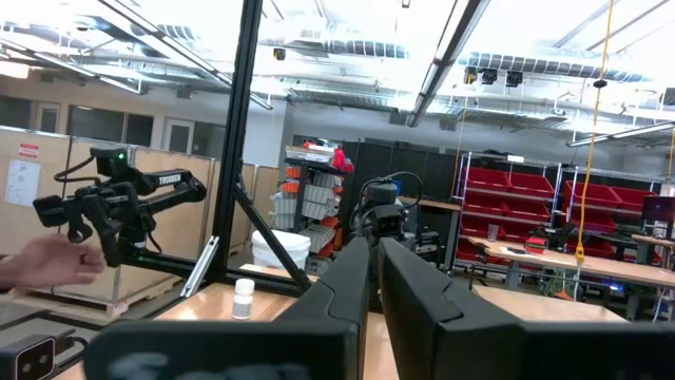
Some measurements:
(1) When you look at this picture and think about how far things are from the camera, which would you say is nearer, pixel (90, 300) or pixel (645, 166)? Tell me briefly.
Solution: Looks like pixel (90, 300).
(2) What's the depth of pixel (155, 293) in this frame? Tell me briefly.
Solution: 2.47 metres, roughly.
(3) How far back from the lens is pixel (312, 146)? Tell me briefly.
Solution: Around 2.87 metres.
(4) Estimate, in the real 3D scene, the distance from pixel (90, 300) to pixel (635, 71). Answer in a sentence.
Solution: I get 5.04 metres.
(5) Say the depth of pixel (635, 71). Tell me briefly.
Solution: Roughly 3.37 metres.
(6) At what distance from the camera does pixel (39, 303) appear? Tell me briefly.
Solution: Estimated at 2.14 metres.
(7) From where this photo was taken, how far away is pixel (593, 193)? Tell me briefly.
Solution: About 3.94 metres.
